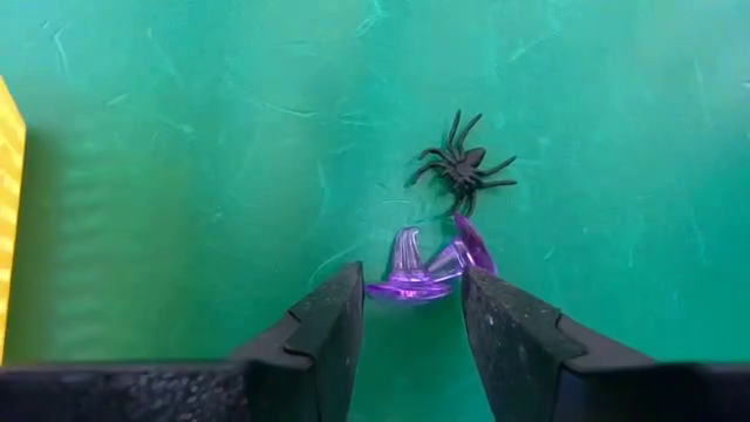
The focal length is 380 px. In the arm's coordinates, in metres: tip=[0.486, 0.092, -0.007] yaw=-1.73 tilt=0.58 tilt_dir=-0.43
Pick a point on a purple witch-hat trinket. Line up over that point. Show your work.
Purple witch-hat trinket: pixel (408, 266)
Spot straight below the gripper: (413, 280)
Gap right in the image ≈ -0.004 m
Gap up in the image ≈ 0.003 m
Image right, in the arm's axes = (cos(yaw), sin(yaw)) = (cos(-1.73), sin(-1.73)) = (-0.159, -0.987)
Image up, in the arm's axes = (-sin(yaw), cos(yaw)) = (0.987, -0.159)
Move = gap right × image right + gap up × image up = -0.004 × (-0.159, -0.987) + 0.003 × (0.987, -0.159) = (0.004, 0.003) m
New position = tip + move = (0.486, 0.092) + (0.004, 0.003) = (0.490, 0.095) m
Length of the move = √(0.004² + 0.003²) = 0.005 m
Lined up before the move (within 0.02 m)? 0.005 < 0.02, so yes
